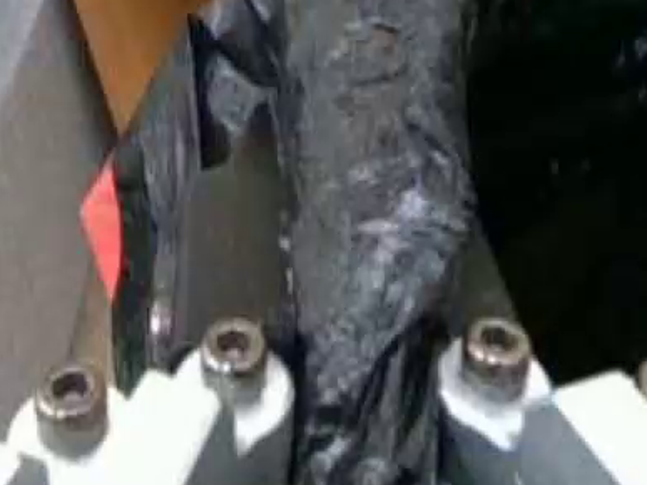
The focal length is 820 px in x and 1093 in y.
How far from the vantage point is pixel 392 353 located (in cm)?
9.5

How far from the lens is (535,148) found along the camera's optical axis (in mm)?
217

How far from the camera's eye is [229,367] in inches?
3.63

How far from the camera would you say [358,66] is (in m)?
0.108

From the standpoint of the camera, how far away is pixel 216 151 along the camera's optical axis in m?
0.128

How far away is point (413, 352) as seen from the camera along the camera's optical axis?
9.5cm

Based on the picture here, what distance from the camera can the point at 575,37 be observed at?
20.3cm

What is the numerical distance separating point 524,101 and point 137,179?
11.1cm

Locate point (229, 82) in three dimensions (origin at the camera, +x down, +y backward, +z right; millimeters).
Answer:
(-20, -132, -16)

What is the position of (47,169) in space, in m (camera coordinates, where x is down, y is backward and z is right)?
(-0.040, -0.578, -0.202)

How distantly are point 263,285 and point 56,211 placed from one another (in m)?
0.521

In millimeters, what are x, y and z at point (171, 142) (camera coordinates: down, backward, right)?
(-12, -133, -25)

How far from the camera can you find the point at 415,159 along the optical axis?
0.103 metres

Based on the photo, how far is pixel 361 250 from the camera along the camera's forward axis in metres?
0.099

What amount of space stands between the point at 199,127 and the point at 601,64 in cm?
12.0
